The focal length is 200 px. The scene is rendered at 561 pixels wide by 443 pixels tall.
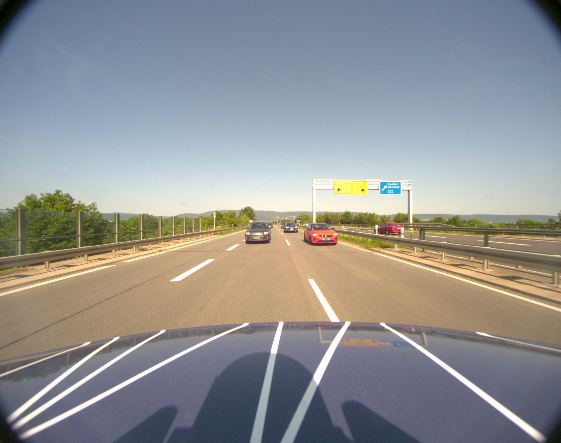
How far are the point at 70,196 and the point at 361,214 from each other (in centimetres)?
5738

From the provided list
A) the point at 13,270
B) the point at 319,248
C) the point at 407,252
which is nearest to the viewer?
the point at 13,270

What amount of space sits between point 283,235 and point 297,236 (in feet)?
6.28

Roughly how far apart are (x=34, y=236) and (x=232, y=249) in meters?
26.3

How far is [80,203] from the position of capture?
88.0 ft

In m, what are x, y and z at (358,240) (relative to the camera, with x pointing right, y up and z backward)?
(5.24, -1.12, -13.38)

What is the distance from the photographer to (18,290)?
17.1ft

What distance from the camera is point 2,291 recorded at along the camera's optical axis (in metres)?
5.10

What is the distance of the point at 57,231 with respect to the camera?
2233 centimetres

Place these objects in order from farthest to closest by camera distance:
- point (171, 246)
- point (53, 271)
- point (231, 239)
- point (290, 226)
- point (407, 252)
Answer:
1. point (290, 226)
2. point (231, 239)
3. point (171, 246)
4. point (407, 252)
5. point (53, 271)

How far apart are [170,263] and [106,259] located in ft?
11.2

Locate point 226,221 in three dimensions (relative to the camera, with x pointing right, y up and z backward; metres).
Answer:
(-10.80, 0.49, -38.38)

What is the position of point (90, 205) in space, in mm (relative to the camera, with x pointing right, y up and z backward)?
(-26714, 2572, -27513)

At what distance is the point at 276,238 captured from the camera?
19.3 m

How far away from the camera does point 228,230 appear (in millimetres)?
31774

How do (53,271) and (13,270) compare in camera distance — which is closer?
(13,270)

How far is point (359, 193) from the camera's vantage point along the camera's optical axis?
30160 mm

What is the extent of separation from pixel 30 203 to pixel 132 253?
23442mm

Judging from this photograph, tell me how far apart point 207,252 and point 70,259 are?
5499mm

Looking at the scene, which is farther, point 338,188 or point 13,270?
point 338,188

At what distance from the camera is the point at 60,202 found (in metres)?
25.1

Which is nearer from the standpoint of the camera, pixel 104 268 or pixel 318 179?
pixel 104 268

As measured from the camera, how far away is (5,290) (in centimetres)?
515
